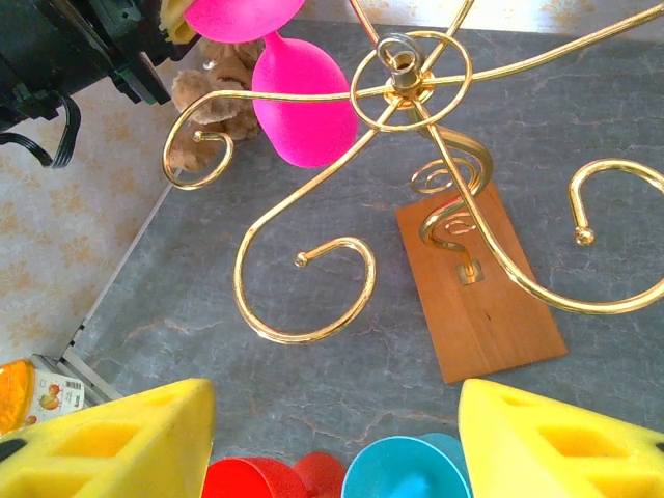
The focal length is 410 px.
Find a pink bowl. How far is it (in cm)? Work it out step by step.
Location: (226, 21)
Edge pixels: (187, 21), (288, 21)
Size in pixels = 288 - 187 = 101 px
True size: about 5.5 cm
Distance = focal length * true size / size in pixels = 410 * 5.5 / 101 = 22.3 cm
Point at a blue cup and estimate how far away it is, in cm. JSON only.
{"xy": [399, 466], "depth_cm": 32.4}
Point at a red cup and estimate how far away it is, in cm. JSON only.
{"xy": [233, 477], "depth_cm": 33.8}
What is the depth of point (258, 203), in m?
0.62
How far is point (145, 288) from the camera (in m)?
0.64
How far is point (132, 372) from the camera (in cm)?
58.6
